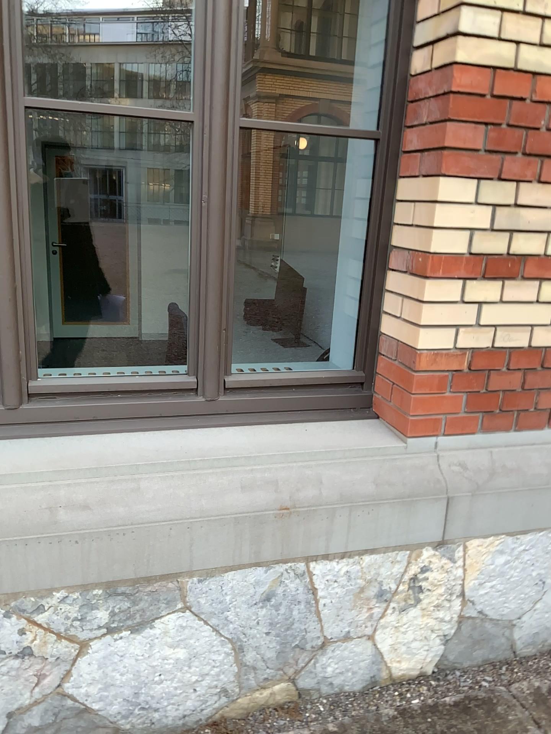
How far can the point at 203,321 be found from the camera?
1.82 meters

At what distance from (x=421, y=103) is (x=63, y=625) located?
1743mm

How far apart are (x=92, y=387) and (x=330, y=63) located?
2.82 m

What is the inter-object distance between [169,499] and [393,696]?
3.38 feet

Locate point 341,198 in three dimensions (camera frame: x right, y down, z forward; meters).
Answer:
(0.38, -0.91, 3.42)

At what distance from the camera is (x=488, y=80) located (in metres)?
1.64

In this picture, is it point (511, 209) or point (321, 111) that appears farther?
point (321, 111)

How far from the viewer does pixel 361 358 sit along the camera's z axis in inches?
81.7

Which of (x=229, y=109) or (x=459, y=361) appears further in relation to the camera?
(x=459, y=361)

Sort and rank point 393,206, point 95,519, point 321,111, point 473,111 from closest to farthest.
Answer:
1. point 95,519
2. point 473,111
3. point 393,206
4. point 321,111

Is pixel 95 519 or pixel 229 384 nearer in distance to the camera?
pixel 95 519

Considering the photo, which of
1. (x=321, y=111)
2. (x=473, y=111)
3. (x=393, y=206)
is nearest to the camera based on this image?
(x=473, y=111)

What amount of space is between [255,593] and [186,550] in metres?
0.26

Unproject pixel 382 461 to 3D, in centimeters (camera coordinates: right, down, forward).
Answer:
(32, 31, 184)

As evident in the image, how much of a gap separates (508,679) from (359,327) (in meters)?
1.28

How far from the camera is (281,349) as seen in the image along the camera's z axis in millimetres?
3770

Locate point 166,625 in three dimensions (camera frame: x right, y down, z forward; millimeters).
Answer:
(-301, 744, 1694)

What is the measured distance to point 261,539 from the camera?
170cm

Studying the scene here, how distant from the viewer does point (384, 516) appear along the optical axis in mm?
1807

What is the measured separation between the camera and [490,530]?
194 cm

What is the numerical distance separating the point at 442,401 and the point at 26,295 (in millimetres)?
1270

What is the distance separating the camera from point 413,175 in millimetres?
1778

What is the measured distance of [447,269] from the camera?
70.1 inches
